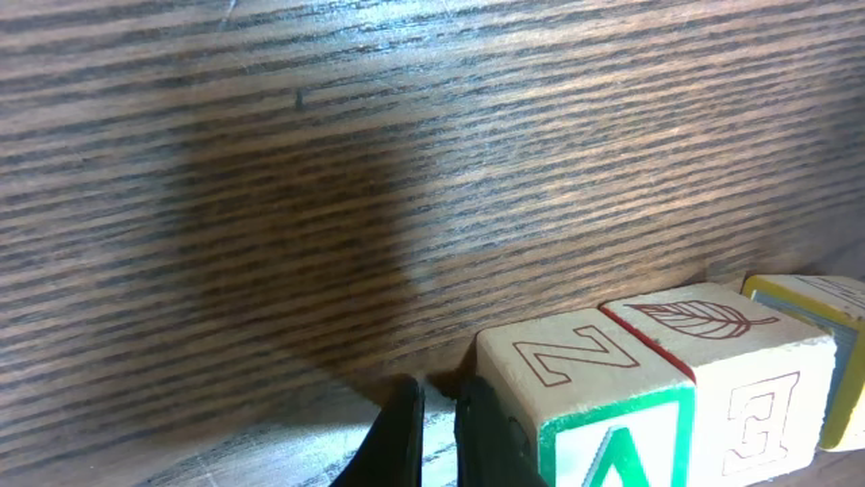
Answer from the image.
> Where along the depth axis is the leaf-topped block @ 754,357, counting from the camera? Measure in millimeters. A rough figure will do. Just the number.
76
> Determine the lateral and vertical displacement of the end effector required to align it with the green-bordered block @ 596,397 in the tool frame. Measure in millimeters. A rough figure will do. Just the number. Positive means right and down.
28, -18
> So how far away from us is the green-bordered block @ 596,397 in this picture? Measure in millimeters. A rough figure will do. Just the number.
72
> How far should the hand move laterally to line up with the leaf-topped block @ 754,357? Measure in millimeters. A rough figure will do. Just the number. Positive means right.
57
